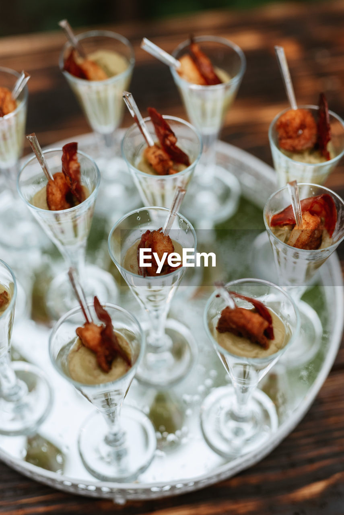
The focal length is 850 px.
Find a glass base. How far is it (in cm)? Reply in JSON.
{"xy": [233, 429], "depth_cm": 57.2}
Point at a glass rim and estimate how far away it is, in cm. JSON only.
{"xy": [253, 359], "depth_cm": 48.4}
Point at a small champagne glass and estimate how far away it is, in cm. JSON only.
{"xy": [209, 122], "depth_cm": 67.1}
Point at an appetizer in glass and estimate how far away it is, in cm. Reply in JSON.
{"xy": [104, 106], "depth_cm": 66.5}
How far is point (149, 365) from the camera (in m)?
0.61
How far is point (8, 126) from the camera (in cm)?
60.5
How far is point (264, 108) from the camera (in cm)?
75.7
